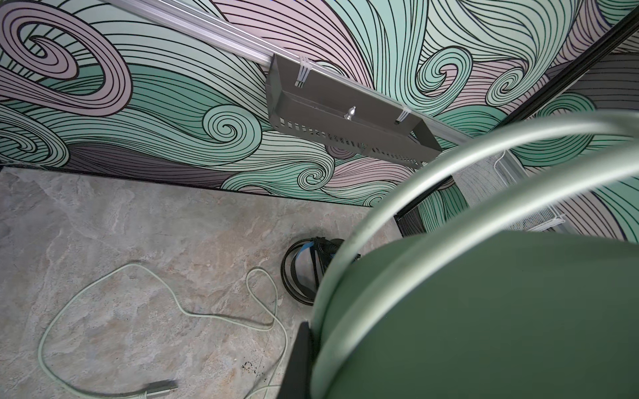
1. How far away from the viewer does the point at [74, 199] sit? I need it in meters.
0.485 meters
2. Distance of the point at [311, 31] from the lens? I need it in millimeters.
415 millimeters
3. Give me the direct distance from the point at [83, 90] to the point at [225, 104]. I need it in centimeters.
24.6 centimeters
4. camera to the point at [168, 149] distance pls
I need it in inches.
21.6 inches
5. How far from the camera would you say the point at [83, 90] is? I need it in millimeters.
415 millimeters
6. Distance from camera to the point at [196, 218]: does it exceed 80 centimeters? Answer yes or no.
No
